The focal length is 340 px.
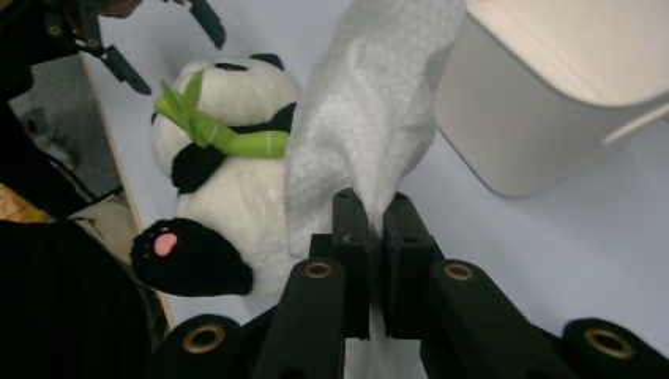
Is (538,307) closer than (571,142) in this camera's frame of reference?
No

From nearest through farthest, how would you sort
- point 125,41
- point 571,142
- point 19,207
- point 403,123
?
point 403,123, point 571,142, point 125,41, point 19,207

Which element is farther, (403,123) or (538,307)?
(538,307)

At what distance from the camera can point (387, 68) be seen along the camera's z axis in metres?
0.098

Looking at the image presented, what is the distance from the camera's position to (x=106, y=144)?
1.211 metres

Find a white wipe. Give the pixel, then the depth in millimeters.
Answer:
(371, 111), 98 millimeters

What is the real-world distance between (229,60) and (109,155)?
1.129 meters

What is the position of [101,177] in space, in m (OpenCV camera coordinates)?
(-0.790, -0.041, 1.156)

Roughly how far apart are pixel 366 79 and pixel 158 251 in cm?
16.7

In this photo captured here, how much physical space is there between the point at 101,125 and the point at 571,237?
145.0 cm

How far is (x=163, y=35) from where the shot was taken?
0.456 meters

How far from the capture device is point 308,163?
11.0cm

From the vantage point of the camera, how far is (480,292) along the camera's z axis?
0.062m

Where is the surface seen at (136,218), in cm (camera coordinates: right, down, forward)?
(-20.6, 3.0, 35.5)

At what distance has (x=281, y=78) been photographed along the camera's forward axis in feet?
0.990

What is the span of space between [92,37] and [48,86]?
4.863 ft

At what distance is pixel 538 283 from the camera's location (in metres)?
0.288

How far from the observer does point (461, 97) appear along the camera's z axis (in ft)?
0.943
